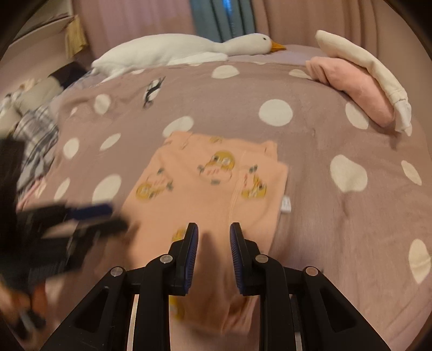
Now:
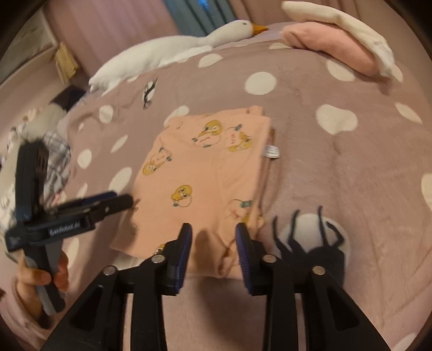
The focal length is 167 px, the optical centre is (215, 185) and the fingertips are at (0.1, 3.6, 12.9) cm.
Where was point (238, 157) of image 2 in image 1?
[252, 208]
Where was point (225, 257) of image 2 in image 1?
[230, 315]
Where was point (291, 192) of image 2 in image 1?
[299, 254]
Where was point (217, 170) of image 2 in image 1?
[227, 218]
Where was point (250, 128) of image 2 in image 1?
[267, 174]
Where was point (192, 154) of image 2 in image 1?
[197, 189]
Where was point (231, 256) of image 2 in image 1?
[236, 315]
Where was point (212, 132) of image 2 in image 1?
[222, 166]
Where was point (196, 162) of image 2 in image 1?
[203, 200]
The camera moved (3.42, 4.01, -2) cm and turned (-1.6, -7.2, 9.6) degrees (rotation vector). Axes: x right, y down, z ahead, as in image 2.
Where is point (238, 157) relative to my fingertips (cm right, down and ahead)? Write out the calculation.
Same point in image 1: (252, 208)
Lens distortion: small
Without the rotation = (252, 208) rotated by (1.6, 7.2, -9.6) degrees = (278, 196)
Parallax in x = 278 − 238 = 40 px
Pixels from centre = 278 − 215 = 63 px
Depth = (focal length × move right − pixels from centre × move ahead) / parallax = (167 × 3.42 − 63 × (-2)) / 40 = (571.14 − (-126)) / 40 = 697.14 / 40 = 17.4 cm
Right of the camera = (x − centre x) × depth / focal length = (238 − 215) × 17.4 / 167 = 2.4 cm
Down from the camera = (y − centre y) × depth / focal length = (157 − 185) × 17.4 / 167 = -2.9 cm
From the fingertips = (right, down, depth) − fingertips = (2.4, -2.9, 17.4) − (0.1, 3.6, 12.9) = (2.3, -6.5, 4.5) cm
Is that point where the fingertips would close? no
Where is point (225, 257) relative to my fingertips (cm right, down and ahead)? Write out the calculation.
Same point in image 1: (230, 315)
Lens distortion: too large to triangulate
Estimated depth ≈ 12.2 cm
Right of the camera ≈ 0.8 cm
Down from the camera ≈ 5.7 cm
From the fingertips = (right, down, depth) − fingertips = (0.8, 5.7, 12.2) − (0.1, 3.6, 12.9) = (0.7, 2.1, -0.7) cm
Is that point where the fingertips would close? maybe
